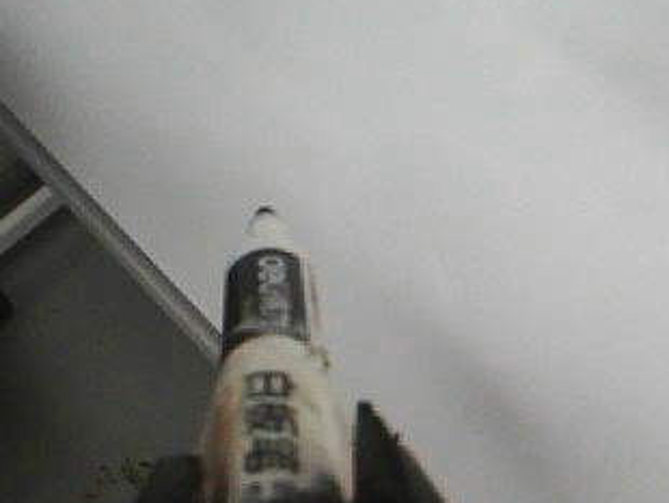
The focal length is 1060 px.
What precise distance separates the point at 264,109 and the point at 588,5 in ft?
0.48

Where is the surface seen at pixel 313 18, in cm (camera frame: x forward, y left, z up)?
(37.2, 0.7, 8.2)

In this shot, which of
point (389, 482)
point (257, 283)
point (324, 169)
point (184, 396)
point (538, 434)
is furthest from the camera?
point (184, 396)

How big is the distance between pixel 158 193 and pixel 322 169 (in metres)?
0.11

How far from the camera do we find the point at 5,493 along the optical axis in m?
1.20

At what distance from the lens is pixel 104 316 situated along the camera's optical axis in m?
1.29

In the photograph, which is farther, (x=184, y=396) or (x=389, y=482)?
(x=184, y=396)

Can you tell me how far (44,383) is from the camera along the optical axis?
49.62 inches

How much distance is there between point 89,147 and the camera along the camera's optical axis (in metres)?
0.51

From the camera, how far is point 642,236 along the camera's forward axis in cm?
30.8

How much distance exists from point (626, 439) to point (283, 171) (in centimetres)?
16.0

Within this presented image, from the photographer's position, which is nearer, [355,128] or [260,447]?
[260,447]

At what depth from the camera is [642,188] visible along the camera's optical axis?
303mm

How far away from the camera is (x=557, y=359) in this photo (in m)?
0.34

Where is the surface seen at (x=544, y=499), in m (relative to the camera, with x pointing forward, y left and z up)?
(0.369, -0.071, -0.084)

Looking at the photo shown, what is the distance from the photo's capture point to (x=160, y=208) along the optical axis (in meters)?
0.48

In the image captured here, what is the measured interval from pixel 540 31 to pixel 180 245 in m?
0.22

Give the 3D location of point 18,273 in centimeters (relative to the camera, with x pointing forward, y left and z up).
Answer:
(133.6, 40.3, -2.8)

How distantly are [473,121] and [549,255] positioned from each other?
0.05 m

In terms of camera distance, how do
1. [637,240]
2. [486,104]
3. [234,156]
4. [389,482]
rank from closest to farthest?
1. [389,482]
2. [637,240]
3. [486,104]
4. [234,156]

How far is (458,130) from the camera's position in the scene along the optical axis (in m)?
0.34

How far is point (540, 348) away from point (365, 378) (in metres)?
0.09

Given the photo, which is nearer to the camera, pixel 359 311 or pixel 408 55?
pixel 408 55
